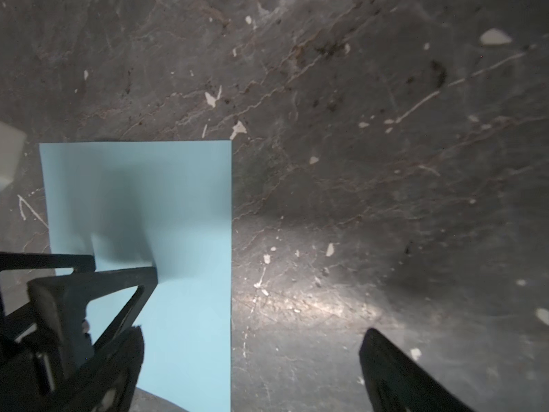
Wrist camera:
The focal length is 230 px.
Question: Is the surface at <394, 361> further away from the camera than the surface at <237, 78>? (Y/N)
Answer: N

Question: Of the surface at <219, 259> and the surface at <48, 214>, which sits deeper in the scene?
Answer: surface at <48, 214>

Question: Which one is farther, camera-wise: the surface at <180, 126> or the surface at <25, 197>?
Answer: surface at <25, 197>

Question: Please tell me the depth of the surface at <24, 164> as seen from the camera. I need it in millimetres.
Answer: 200

